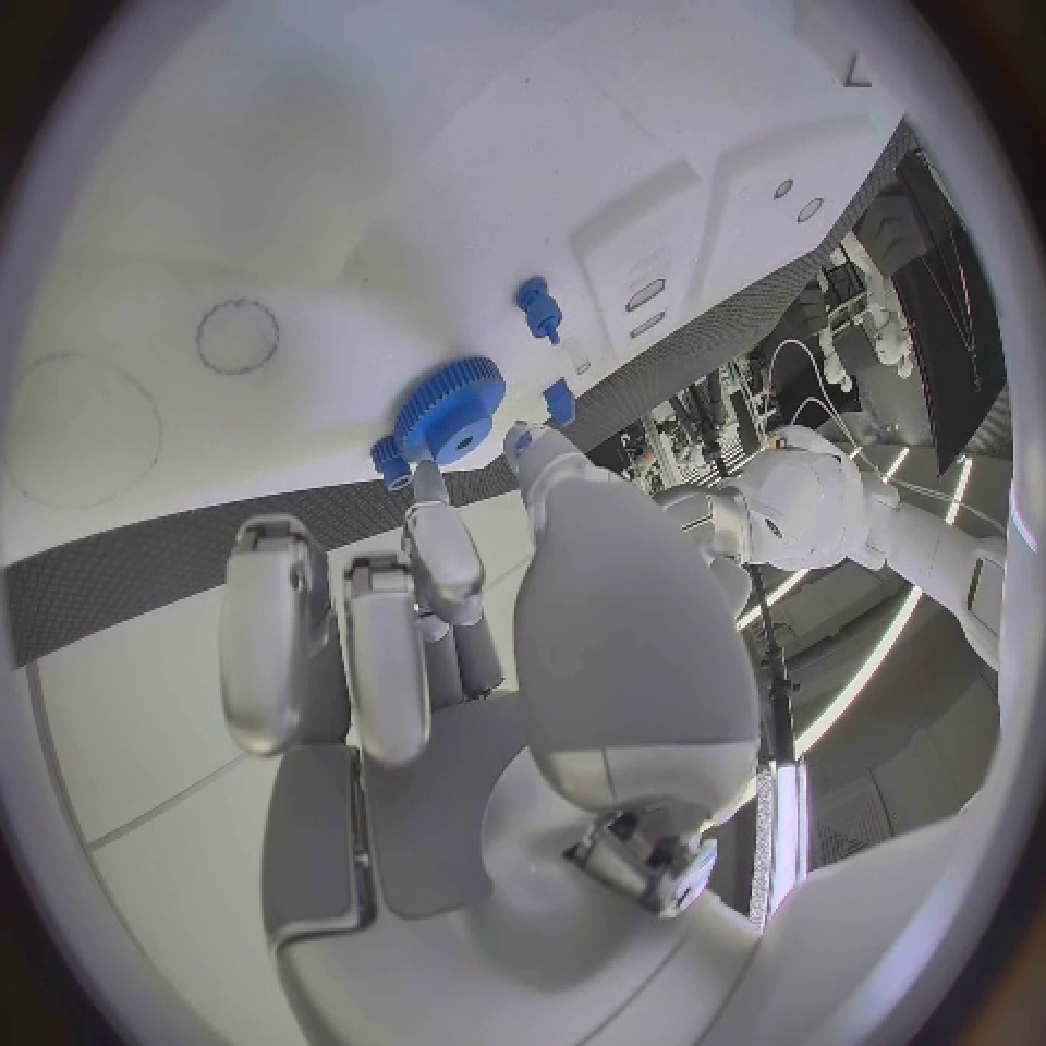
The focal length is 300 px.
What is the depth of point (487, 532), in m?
1.224
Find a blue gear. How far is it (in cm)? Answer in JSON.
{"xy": [447, 415], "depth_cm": 13.0}
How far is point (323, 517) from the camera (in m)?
0.188
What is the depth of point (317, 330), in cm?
6.7
